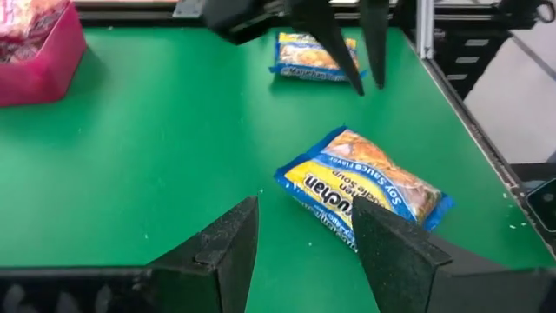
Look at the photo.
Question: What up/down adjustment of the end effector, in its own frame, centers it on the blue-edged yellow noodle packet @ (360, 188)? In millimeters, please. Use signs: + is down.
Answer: 62

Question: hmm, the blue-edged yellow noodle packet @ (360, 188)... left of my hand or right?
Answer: right

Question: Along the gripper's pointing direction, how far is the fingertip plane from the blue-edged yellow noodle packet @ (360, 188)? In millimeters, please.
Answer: 147

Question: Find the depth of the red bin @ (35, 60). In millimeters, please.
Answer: 344

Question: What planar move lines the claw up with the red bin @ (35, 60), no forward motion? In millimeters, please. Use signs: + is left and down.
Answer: 314, -53

